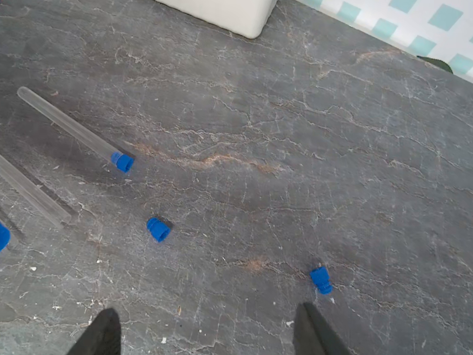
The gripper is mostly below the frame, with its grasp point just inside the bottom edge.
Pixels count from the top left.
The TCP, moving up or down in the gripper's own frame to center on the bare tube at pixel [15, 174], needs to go 0.073 m down.
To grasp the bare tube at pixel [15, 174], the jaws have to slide left.
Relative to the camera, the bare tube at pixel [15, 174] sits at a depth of 0.323 m.
